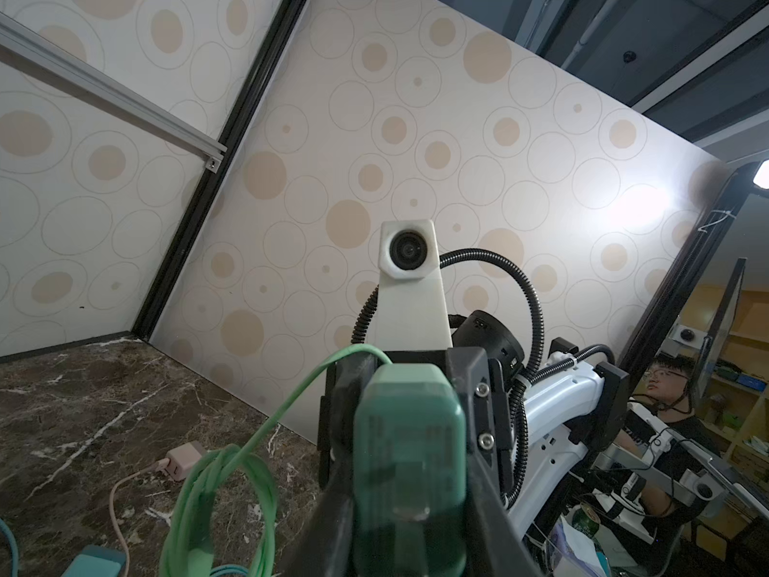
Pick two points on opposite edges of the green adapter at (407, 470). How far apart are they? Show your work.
Actual size ≈ 2.8 cm
Endpoints: (353, 470), (465, 470)
Apparent size = 465 − 353 = 112 px
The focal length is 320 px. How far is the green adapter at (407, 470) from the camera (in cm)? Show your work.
Distance from the camera = focal length × actual size ÷ apparent size = 320 × 2.8 ÷ 112 = 8.0 cm
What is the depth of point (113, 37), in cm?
46.1
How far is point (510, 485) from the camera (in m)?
0.168
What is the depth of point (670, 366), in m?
0.710
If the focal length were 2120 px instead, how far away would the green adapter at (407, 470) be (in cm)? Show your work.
Distance from the camera = focal length × actual size ÷ apparent size = 2120 × 2.8 ÷ 112 = 53.0 cm
